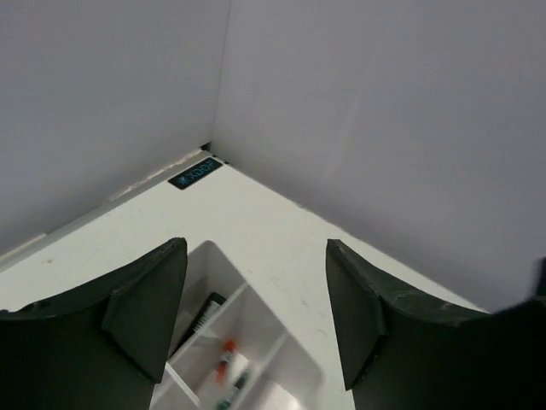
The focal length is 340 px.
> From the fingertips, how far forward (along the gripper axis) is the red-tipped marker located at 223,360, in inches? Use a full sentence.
The remaining forward travel before the fingers are even with the red-tipped marker located at 223,360 is 0.6in.
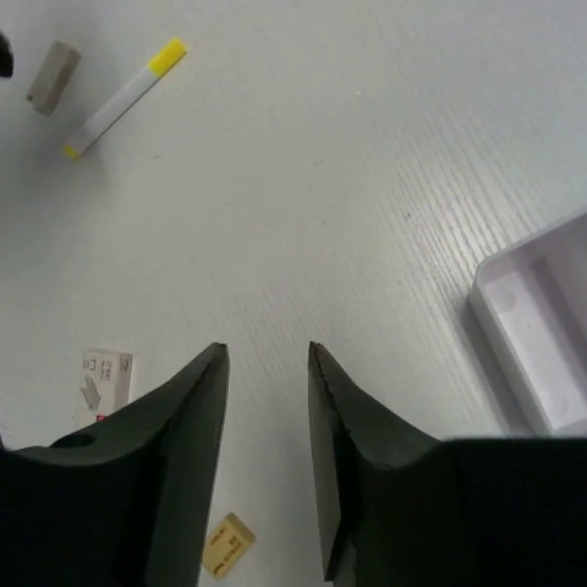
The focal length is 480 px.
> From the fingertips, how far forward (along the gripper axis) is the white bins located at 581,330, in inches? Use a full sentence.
The remaining forward travel before the fingers are even with the white bins located at 581,330 is 2.7in.
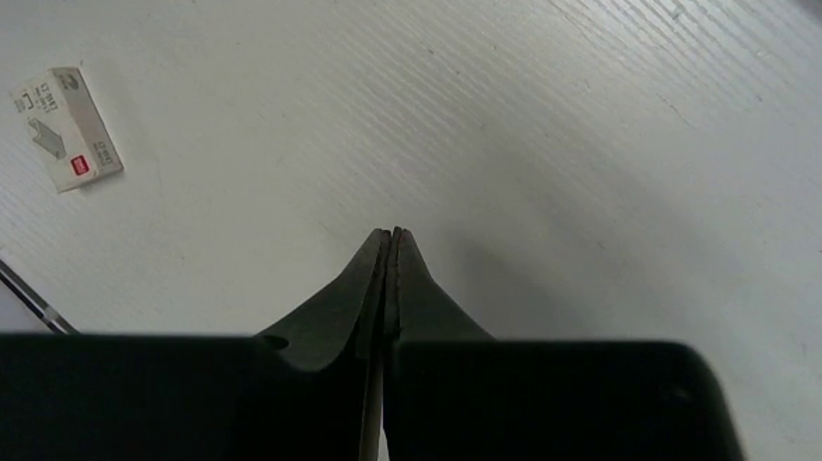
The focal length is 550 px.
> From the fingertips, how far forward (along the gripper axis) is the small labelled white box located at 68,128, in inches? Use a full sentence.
The remaining forward travel before the fingers are even with the small labelled white box located at 68,128 is 3.9in.
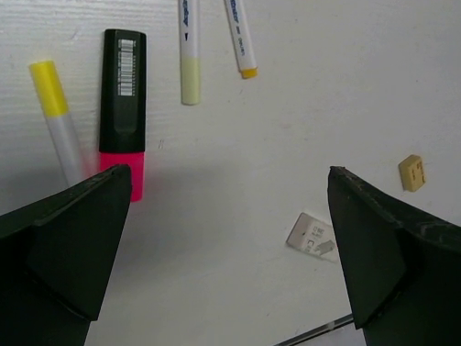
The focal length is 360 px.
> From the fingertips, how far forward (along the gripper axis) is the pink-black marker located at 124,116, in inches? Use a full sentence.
The remaining forward travel before the fingers are even with the pink-black marker located at 124,116 is 2.4in.
